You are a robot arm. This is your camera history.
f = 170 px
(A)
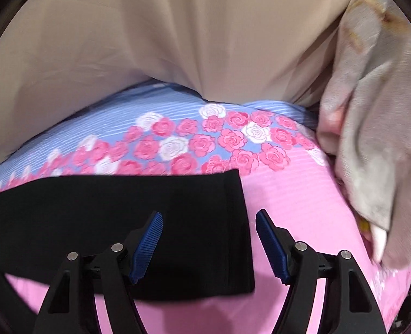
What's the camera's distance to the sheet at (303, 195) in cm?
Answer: 16.3 centimetres
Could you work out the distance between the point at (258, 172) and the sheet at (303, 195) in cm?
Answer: 6.1 centimetres
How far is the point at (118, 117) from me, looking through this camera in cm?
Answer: 24.5 centimetres
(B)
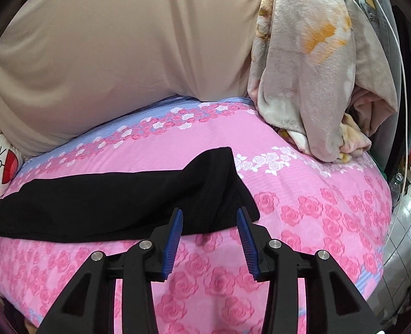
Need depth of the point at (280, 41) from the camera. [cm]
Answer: 27.8 centimetres
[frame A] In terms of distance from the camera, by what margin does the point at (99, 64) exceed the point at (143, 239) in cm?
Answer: 7.1 centimetres
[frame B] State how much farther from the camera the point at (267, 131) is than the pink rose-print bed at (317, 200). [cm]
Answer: 16.4 centimetres
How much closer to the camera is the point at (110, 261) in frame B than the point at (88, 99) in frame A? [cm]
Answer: 13.5 centimetres
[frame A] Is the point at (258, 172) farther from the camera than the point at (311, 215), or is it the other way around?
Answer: The point at (258, 172)
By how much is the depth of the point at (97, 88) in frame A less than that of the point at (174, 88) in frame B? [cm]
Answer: 32.5 centimetres
